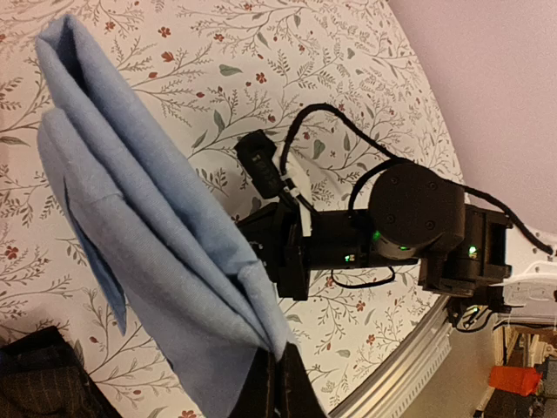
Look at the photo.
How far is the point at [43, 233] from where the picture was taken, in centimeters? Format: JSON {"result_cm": 22.2}
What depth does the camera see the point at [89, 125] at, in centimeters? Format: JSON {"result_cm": 8.5}
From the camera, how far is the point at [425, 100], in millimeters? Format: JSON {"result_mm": 598}
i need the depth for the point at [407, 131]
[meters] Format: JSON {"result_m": 0.533}
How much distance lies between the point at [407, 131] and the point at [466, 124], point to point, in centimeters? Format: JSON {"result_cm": 24.3}
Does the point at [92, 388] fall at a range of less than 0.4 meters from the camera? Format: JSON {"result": true}
